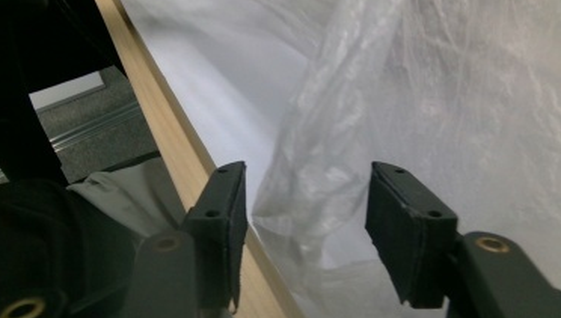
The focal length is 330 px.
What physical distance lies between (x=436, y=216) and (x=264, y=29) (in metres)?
0.263

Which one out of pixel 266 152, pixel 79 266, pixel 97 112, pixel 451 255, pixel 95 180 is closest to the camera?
pixel 451 255

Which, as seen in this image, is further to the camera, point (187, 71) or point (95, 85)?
point (95, 85)

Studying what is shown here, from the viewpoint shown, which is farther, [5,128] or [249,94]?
[5,128]

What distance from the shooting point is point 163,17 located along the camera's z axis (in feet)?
1.129

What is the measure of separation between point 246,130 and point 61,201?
22.0cm

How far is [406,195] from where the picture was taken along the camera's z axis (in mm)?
80

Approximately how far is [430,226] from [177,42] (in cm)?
29.4

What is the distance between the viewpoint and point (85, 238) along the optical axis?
27.4 centimetres

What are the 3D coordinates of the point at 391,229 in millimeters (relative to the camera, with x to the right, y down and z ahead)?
(29, 18, 84)

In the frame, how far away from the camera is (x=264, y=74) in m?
0.257

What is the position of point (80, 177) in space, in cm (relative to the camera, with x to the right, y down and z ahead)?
(-70.8, 6.4, 114.9)

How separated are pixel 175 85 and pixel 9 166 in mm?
350

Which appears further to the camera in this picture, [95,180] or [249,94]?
[95,180]

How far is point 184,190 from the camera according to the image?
0.657 feet

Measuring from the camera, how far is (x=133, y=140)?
4.077 ft

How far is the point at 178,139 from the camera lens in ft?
0.751

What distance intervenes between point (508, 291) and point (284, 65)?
0.756 ft

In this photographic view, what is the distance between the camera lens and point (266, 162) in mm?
197

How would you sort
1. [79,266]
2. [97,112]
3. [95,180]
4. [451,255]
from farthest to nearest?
[97,112], [95,180], [79,266], [451,255]

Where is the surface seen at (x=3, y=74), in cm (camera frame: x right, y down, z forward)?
(-30.9, -9.4, 36.4)

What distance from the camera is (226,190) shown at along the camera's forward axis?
0.290ft

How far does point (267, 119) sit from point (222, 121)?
3.2cm
